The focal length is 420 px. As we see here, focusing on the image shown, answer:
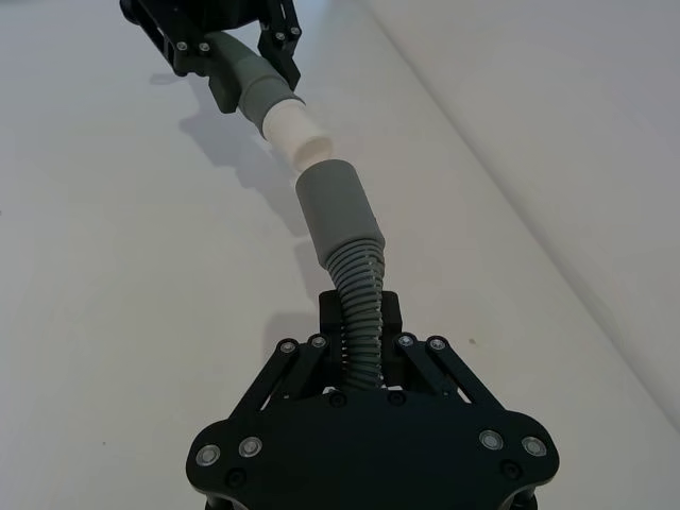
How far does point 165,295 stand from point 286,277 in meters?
0.082

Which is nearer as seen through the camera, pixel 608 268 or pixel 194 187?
pixel 194 187

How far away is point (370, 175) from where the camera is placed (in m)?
0.431

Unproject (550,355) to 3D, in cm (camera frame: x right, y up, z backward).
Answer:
(18.2, -8.8, -36.2)

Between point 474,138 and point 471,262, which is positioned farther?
point 474,138

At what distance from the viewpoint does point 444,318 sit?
34.7 cm

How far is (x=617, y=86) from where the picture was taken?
412 mm

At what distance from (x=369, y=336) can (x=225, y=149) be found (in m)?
0.255

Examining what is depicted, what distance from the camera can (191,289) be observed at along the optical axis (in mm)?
268

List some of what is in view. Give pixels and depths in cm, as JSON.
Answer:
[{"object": "grey socket", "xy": [335, 204], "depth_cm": 17.2}]

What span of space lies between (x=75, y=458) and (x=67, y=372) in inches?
1.74

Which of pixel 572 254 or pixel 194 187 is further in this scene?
pixel 572 254

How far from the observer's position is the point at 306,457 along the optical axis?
101 millimetres

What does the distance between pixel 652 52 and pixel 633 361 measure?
0.302 m

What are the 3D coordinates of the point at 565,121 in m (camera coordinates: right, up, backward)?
(0.250, 0.149, -0.463)

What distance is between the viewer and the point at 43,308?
233 millimetres

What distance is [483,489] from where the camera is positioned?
3.67 inches

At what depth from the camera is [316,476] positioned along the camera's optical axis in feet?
0.316
